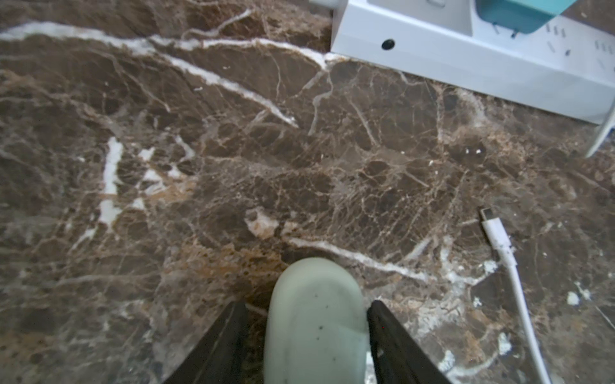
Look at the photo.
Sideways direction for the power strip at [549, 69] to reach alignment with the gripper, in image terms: left.
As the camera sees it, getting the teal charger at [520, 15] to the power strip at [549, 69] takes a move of 3 cm right, 2 cm down and 1 cm forward.
